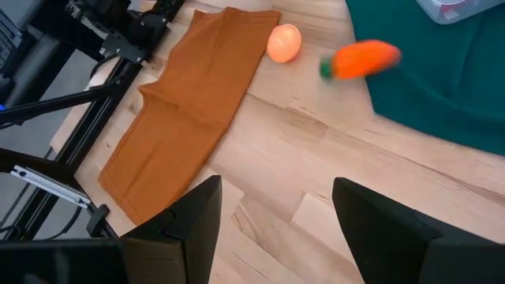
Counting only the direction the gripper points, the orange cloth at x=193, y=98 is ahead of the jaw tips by 38.5 centimetres.
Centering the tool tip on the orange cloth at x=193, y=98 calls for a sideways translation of 11.8 centimetres to the left.
